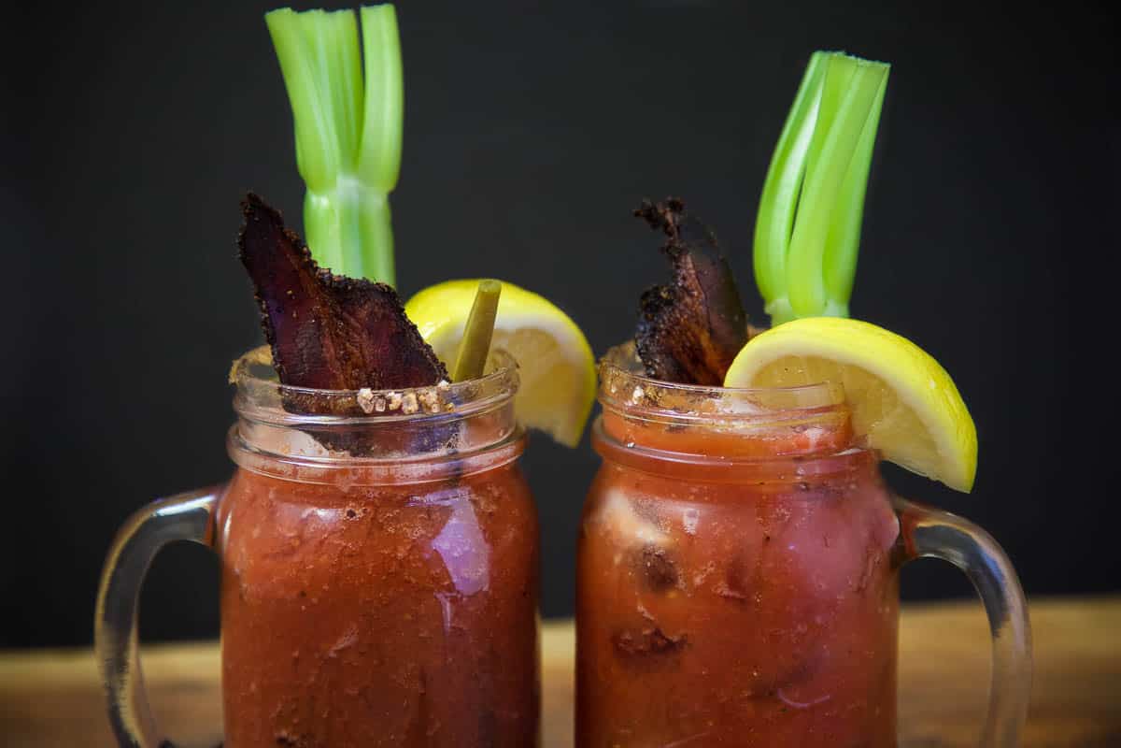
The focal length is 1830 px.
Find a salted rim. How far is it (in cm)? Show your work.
Location: (444, 395)
Opposite edges: (235, 395), (516, 393)
Apparent size = √((516 − 235)² + (395 − 393)²) = 281 px
Actual size ≈ 6.8 cm
Distance = focal length × actual size ÷ apparent size = 1830 × 6.8 ÷ 281 = 44.3 cm
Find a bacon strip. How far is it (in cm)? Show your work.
Location: (327, 319)
Opposite edges: (240, 236), (424, 386)
Apparent size = √((424 − 240)² + (386 − 236)²) = 237 px
Actual size ≈ 5.6 cm
Distance = focal length × actual size ÷ apparent size = 1830 × 5.6 ÷ 237 = 43.2 cm
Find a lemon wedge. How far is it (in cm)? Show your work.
Location: (872, 389)
Opposite edges: (762, 333), (975, 448)
Apparent size = √((975 − 762)² + (448 − 333)²) = 242 px
Actual size ≈ 5.7 cm
Distance = focal length × actual size ÷ apparent size = 1830 × 5.7 ÷ 242 = 43.1 cm
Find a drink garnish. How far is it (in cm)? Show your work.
Location: (819, 189)
Opposite edges: (790, 319), (846, 56)
Apparent size = √((846 − 790)² + (319 − 56)²) = 269 px
Actual size ≈ 6.9 cm
Distance = focal length × actual size ÷ apparent size = 1830 × 6.9 ÷ 269 = 46.9 cm
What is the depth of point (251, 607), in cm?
44.6
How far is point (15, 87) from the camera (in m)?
0.621
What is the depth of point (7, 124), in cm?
62.5
